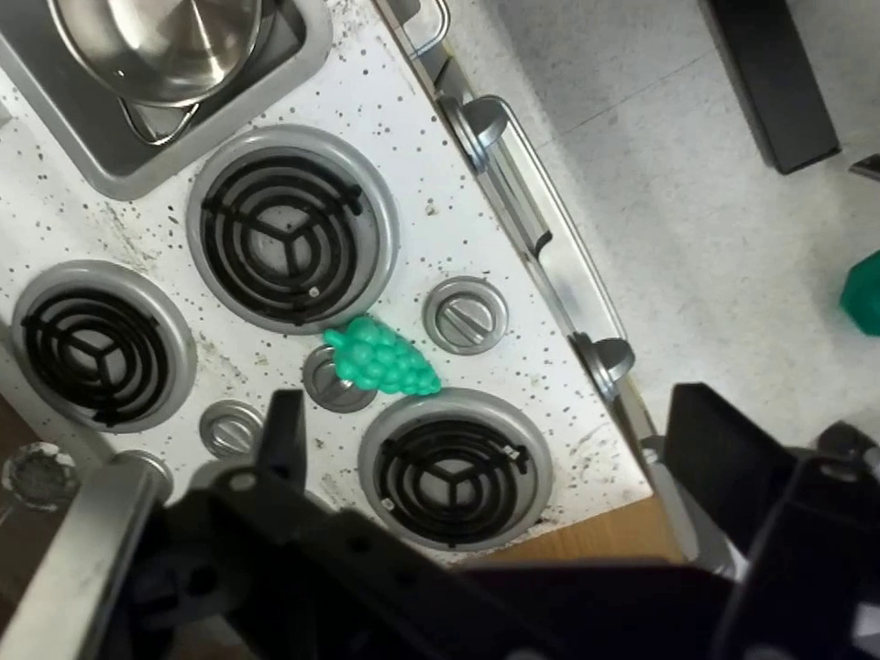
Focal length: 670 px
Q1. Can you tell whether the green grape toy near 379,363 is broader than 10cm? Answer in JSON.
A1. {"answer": false}

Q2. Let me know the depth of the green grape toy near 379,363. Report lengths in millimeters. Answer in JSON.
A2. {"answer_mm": 421}

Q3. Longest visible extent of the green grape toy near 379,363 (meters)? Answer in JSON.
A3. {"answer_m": 0.085}

